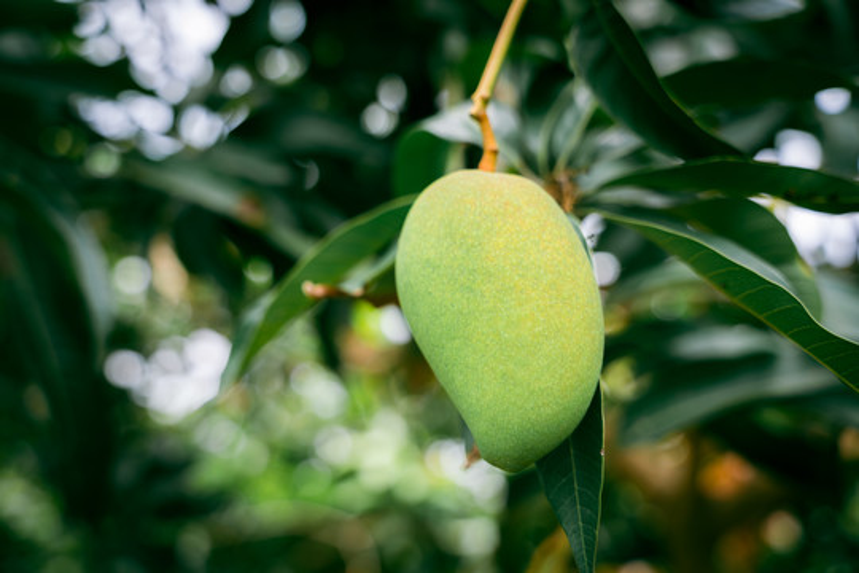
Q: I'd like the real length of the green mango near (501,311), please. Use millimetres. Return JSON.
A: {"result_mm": 100}
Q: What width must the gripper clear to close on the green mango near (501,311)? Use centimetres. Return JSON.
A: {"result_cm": 6.4}
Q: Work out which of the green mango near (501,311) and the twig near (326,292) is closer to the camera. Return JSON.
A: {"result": "green mango"}
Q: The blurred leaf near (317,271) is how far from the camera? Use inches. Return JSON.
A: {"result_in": 19.4}
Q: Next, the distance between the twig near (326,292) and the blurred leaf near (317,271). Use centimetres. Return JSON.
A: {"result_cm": 2.7}
